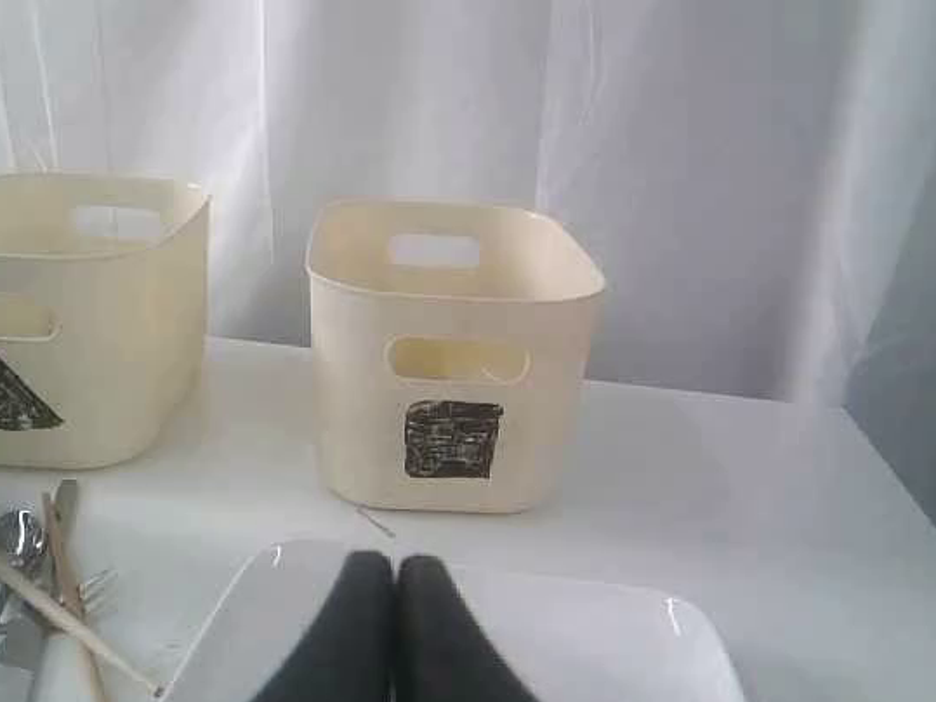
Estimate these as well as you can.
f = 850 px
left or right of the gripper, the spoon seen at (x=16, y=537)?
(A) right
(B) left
(B)
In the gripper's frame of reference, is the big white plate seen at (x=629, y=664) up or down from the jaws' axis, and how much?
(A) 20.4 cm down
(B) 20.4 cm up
(A)
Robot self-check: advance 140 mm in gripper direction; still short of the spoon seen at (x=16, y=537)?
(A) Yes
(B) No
(A)
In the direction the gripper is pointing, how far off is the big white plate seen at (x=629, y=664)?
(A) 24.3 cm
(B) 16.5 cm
(A)
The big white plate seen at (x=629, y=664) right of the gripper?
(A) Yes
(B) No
(A)
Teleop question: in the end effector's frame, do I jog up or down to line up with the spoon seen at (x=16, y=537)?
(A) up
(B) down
(B)
